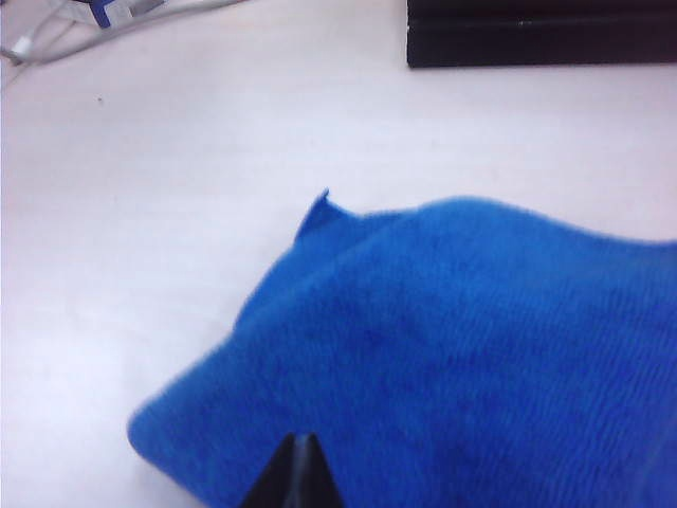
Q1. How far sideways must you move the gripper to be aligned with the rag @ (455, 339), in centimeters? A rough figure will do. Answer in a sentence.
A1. Lining my fingers up with the rag @ (455, 339) takes a sideways move of 4 cm to the right.

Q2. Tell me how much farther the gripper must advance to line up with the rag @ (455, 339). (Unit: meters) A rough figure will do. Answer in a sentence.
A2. Measured along the approach axis, the fingertips are short of the rag @ (455, 339) by 0.04 m.

